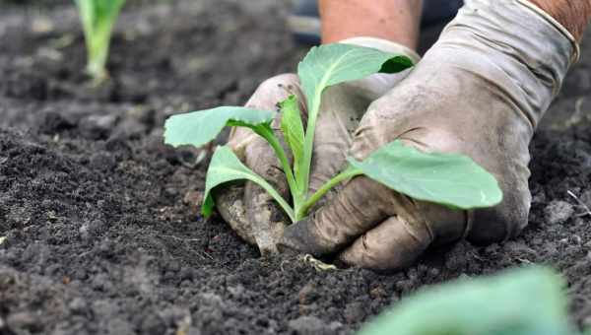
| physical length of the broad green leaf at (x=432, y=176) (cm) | 9.4 |
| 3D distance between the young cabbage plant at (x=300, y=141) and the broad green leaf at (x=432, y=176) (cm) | 12.2 |
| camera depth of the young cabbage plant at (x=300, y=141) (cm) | 73.9 |
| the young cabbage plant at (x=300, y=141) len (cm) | 21.2 |
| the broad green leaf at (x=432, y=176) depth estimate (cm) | 64.9 |
